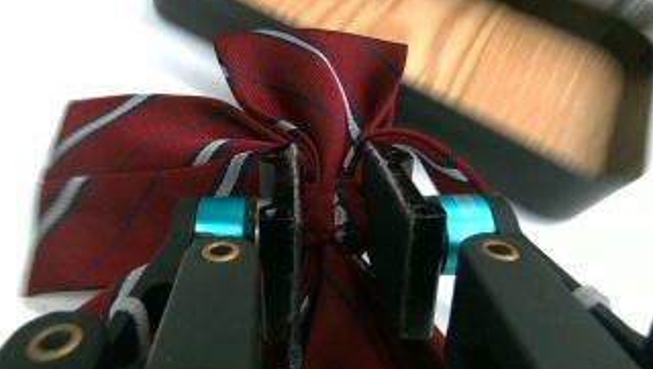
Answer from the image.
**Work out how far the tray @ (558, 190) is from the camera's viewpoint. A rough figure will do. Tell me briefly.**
The distance from the camera to the tray @ (558, 190) is 6 inches.

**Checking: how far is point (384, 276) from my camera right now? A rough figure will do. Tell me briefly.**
From where the picture was taken, point (384, 276) is about 3 inches away.

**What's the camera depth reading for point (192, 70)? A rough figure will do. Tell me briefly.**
The distance from the camera to point (192, 70) is 7 inches.

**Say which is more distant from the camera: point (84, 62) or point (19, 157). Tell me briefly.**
Of point (84, 62) and point (19, 157), the more remote from the camera is point (84, 62).

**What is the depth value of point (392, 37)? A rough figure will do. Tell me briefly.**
From where the picture was taken, point (392, 37) is about 7 inches away.

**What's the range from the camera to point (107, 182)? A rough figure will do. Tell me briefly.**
The distance from the camera to point (107, 182) is 4 inches.

